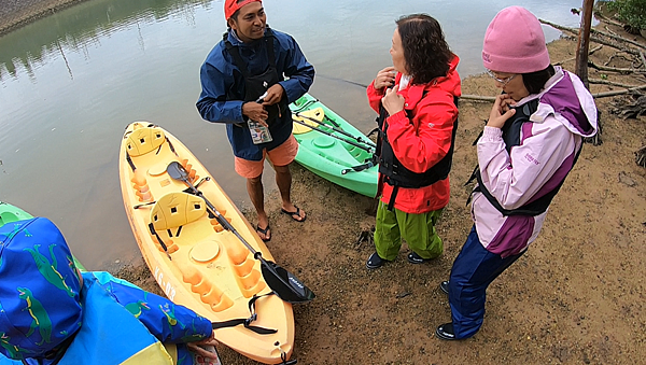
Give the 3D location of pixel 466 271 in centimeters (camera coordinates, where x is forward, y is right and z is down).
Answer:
(216, 82, 51)

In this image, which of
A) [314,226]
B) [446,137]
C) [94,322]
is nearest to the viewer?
[94,322]

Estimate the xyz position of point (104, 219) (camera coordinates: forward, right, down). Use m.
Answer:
(4.79, -2.74, 0.46)

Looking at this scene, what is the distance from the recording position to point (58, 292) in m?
1.04

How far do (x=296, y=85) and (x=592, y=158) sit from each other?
11.8 ft

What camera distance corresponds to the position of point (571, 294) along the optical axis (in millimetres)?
2889

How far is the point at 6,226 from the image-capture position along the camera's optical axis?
1108 millimetres

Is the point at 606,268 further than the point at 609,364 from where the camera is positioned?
Yes

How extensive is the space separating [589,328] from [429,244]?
3.96 feet

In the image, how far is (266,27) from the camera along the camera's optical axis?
2.79 metres

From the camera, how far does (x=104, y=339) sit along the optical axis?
1128 mm

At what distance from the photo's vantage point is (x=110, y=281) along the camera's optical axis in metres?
1.38

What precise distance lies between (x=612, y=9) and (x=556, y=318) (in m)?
9.84

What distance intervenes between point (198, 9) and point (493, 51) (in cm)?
1365

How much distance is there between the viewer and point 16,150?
20.5ft

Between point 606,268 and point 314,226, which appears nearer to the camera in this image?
point 606,268

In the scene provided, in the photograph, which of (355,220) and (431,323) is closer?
(431,323)

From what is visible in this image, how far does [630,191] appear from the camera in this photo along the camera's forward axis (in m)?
3.84

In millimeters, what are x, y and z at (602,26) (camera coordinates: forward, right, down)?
(9422, 6907, -3859)

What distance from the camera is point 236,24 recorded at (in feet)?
8.55

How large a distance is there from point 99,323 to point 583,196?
4258 millimetres

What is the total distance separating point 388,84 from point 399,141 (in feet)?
1.44

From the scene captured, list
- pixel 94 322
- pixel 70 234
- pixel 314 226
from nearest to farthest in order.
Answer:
1. pixel 94 322
2. pixel 314 226
3. pixel 70 234
